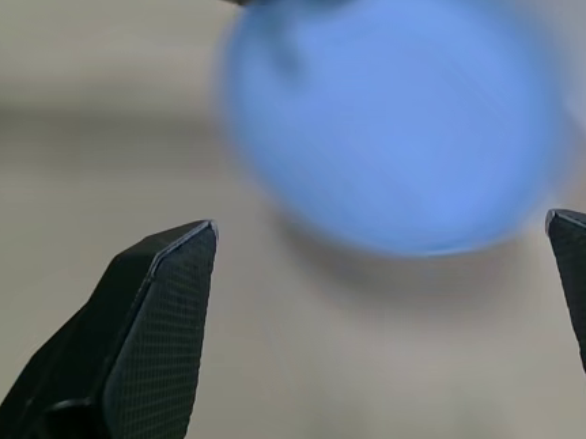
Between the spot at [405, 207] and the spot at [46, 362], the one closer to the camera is the spot at [46, 362].
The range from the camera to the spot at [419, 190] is 27.2 centimetres.
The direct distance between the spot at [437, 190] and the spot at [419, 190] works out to 0.9 centimetres.
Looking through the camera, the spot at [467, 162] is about 27.8 centimetres away.
